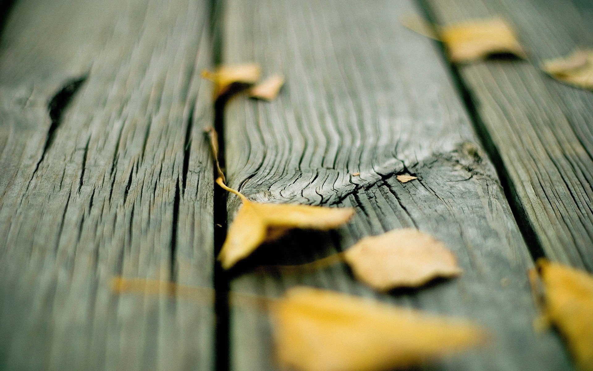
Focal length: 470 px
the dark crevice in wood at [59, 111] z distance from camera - 0.222 meters
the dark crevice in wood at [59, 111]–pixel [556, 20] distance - 0.297 meters
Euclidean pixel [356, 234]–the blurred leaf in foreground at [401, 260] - 0.020 meters
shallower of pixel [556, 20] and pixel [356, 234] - pixel [356, 234]
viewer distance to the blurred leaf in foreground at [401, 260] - 0.147 meters
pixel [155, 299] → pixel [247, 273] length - 0.029 meters
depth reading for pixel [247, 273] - 0.150 meters
